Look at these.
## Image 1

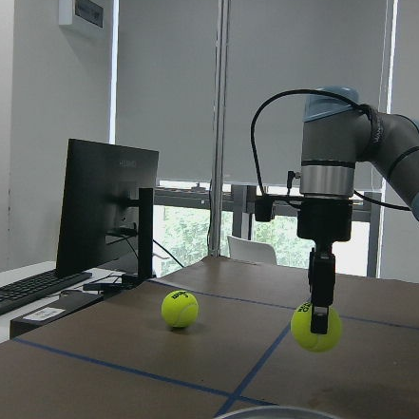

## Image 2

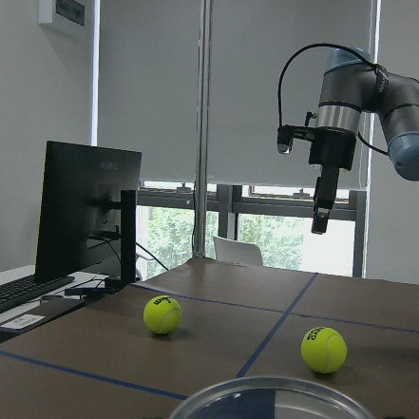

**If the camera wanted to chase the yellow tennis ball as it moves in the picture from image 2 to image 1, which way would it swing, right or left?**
Left.

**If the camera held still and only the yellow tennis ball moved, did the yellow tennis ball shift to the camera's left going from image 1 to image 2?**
No.

